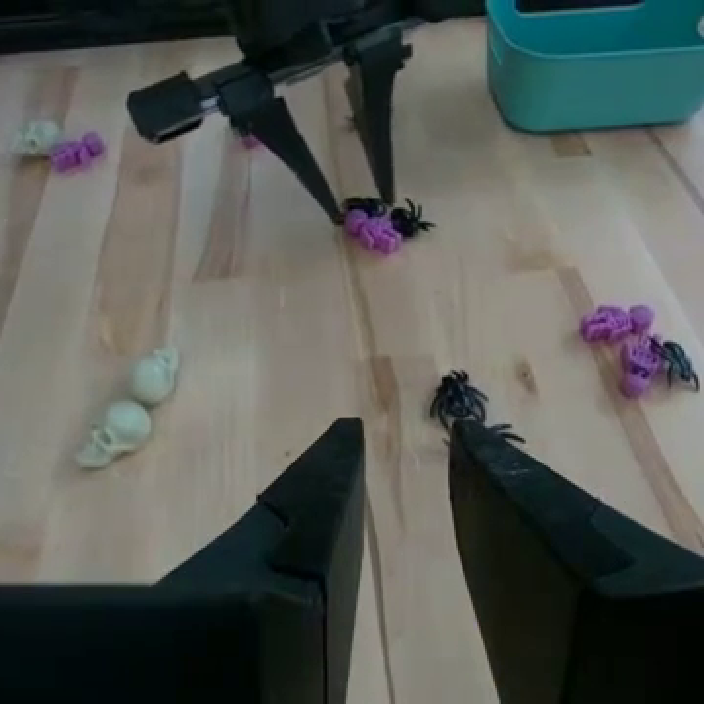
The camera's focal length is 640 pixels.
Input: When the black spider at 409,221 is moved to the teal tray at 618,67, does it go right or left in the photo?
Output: right
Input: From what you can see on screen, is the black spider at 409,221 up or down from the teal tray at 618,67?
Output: down
